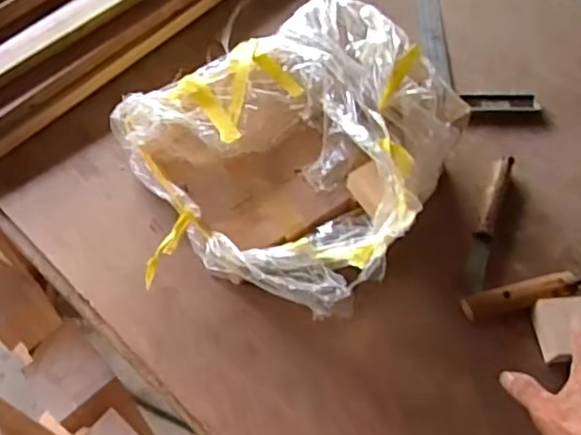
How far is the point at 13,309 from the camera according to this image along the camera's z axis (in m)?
0.79

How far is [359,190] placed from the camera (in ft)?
2.25

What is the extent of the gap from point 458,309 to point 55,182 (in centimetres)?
49.4

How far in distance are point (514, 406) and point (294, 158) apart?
0.34 m

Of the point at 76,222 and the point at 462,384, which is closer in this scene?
the point at 462,384

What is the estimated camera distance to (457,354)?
66.1 cm

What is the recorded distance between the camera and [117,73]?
834 mm

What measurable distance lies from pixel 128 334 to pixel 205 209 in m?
0.16

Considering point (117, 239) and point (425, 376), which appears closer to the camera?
point (425, 376)

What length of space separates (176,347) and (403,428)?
0.24 m

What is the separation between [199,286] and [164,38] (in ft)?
1.24

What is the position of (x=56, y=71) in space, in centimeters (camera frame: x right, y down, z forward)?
(-30.7, -19.1, 79.2)

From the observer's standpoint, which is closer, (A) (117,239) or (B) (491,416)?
(B) (491,416)

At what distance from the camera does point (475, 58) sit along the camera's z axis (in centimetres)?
87.9

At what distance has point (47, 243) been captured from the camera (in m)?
0.71

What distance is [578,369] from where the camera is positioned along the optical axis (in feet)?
1.85

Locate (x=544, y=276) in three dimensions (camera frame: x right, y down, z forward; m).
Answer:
(0.268, 0.062, 0.697)

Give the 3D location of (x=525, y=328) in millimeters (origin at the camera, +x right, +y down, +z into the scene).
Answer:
(245, 117, 686)

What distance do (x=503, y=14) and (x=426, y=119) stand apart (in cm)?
27.7

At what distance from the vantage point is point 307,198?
0.69m

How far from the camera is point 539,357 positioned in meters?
0.67
